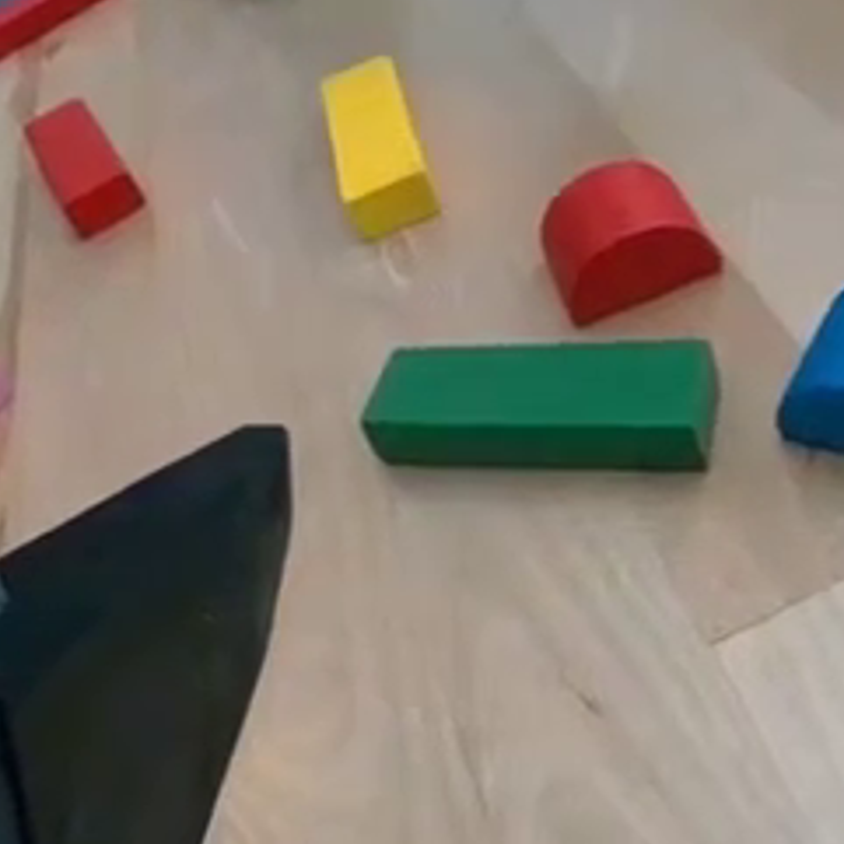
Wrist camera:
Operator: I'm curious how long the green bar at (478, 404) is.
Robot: Around 7.5 cm, longest side.
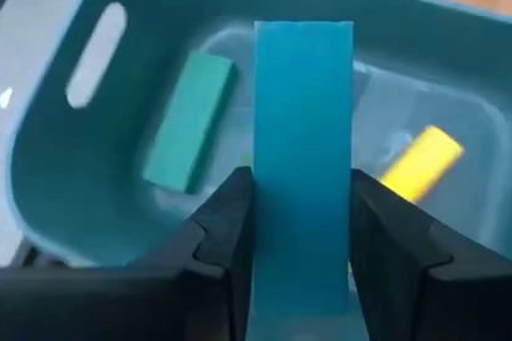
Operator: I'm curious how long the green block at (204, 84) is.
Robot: Around 7.1 cm, longest side.
